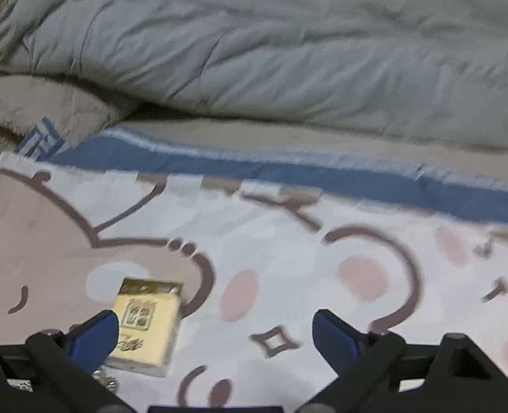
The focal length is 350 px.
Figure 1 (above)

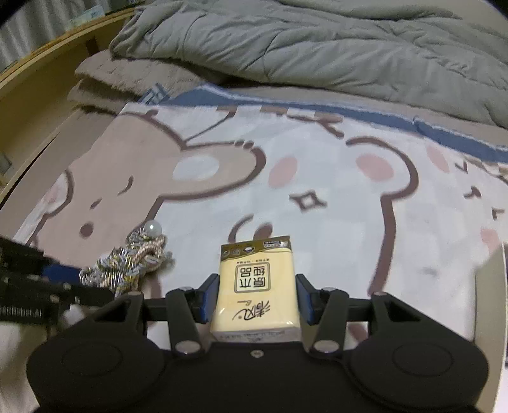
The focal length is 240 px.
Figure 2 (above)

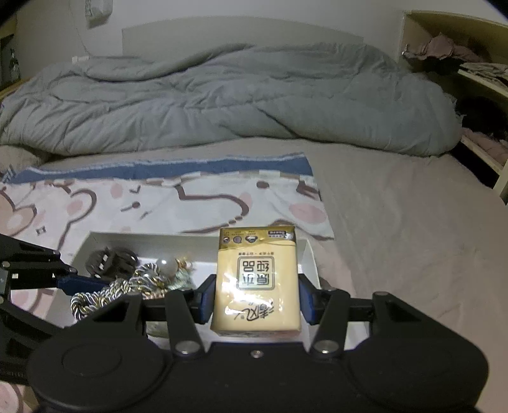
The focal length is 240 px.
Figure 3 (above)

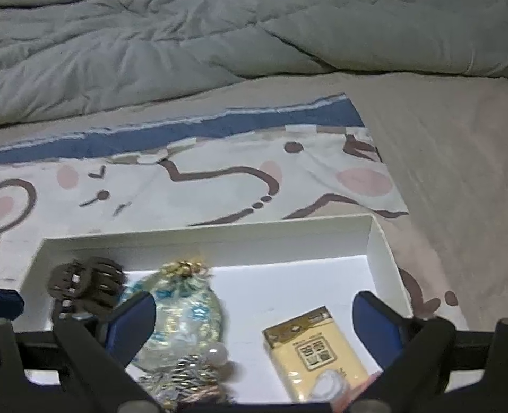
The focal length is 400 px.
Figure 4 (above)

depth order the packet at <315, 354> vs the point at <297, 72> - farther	The point at <297, 72>
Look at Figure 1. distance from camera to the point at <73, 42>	16.4 inches
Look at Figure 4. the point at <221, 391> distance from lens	9.8 inches
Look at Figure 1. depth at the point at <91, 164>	14.9 inches
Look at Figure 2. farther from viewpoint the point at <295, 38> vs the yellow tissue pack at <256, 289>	The point at <295, 38>
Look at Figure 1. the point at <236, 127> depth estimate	19.5 inches
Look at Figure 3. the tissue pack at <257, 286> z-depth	4.7 inches
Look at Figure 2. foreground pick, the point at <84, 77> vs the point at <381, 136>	The point at <381, 136>
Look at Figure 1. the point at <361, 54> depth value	18.0 inches
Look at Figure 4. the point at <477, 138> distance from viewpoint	20.2 inches
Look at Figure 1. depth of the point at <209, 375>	8.9 inches
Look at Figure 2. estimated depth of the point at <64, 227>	10.2 inches
